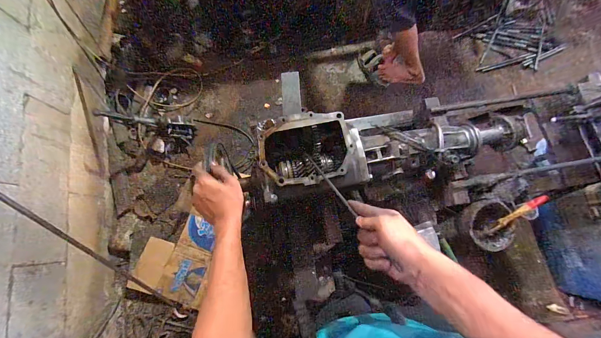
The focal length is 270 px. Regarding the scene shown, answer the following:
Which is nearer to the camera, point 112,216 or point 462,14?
point 112,216

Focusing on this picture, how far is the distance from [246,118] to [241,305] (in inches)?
47.67

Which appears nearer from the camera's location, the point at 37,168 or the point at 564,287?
the point at 37,168

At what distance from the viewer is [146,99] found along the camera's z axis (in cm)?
140.8

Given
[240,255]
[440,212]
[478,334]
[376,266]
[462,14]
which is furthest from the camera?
[462,14]

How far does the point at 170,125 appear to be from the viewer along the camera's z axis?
1260mm

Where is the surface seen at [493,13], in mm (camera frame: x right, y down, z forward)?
(1098, -886, 1549)

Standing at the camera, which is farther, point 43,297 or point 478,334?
point 43,297

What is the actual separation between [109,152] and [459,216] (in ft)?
4.851

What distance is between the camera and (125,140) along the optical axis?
1.365 meters

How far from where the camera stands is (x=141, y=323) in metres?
1.182

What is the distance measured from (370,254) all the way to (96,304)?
1234 mm

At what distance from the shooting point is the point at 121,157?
134.1cm

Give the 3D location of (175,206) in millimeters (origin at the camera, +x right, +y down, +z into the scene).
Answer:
(-601, 183, 1316)

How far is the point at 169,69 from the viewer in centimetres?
152.0

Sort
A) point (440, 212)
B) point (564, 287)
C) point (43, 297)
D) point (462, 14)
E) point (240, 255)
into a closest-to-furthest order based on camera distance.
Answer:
1. point (240, 255)
2. point (440, 212)
3. point (43, 297)
4. point (564, 287)
5. point (462, 14)

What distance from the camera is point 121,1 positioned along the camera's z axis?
1.559 metres

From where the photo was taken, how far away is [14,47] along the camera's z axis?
0.946 meters

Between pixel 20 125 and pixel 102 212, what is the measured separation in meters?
0.468

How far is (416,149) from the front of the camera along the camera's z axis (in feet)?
2.002

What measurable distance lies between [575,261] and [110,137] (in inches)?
85.72

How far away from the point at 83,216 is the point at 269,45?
1275 mm

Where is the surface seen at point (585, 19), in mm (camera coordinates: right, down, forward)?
(1894, -995, 1804)
